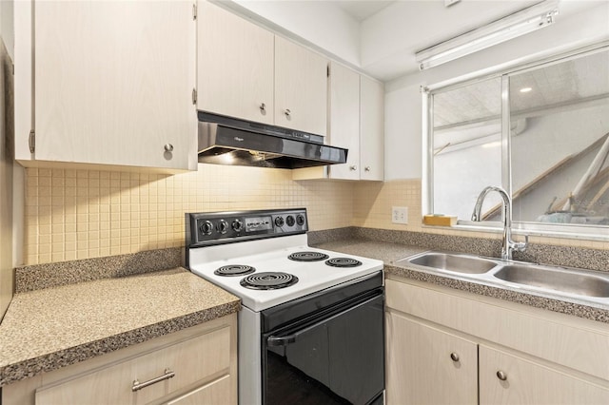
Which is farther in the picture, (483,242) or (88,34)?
(483,242)

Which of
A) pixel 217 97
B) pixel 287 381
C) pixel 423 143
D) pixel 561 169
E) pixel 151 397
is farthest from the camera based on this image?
pixel 423 143

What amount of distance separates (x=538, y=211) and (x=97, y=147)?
2.21 metres

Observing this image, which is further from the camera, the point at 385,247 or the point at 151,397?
the point at 385,247

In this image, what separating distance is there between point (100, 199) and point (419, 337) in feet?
5.32

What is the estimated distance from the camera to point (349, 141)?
190 cm

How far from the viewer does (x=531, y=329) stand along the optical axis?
3.57 ft

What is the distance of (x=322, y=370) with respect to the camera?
114 cm

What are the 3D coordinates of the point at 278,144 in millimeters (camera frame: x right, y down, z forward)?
(-121, -270, 1312)

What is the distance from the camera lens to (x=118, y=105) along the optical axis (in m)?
1.02

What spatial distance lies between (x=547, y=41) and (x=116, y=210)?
236 centimetres

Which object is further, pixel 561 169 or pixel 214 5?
pixel 561 169

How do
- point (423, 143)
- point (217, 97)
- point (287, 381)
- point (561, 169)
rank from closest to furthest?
point (287, 381), point (217, 97), point (561, 169), point (423, 143)

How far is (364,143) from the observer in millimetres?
2033

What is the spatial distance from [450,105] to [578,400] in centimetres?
176

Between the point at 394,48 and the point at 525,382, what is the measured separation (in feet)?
6.06

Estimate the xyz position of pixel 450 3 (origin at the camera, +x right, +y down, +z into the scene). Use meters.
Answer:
(0.80, -1.09, 1.55)

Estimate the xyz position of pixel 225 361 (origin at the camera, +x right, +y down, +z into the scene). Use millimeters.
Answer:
(-272, 545, 973)

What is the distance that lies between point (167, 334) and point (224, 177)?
3.21 ft

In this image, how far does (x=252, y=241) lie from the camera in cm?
163

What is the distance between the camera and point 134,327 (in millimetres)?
783

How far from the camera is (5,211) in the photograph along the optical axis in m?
0.89

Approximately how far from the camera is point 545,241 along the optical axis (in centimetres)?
153
